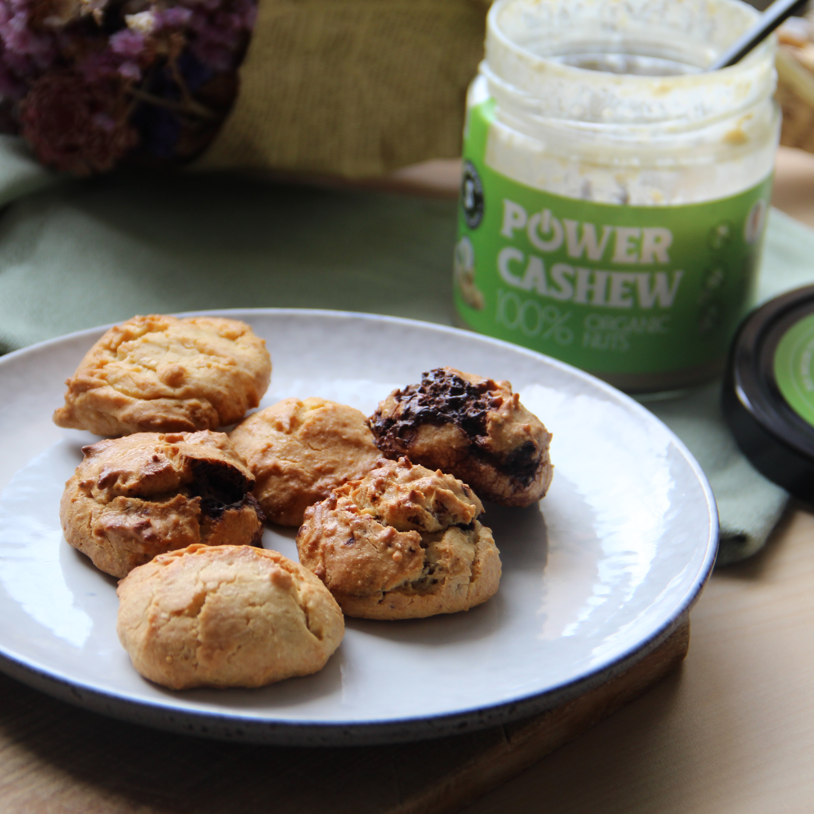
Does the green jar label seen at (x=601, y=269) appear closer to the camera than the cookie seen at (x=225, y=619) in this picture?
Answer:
no
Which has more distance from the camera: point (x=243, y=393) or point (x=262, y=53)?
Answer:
point (x=262, y=53)
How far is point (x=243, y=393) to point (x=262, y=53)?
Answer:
18.1 centimetres
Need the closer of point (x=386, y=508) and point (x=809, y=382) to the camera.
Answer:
point (x=386, y=508)
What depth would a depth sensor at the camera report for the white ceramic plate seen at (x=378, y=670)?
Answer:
38.4 centimetres
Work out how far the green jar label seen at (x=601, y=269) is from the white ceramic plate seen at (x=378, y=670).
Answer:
16.9 centimetres
